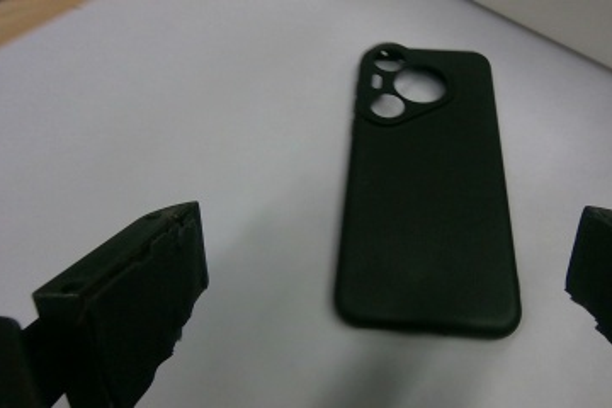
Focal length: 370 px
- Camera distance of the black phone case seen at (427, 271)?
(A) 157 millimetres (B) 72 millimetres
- A
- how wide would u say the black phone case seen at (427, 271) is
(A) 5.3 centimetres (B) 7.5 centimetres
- B
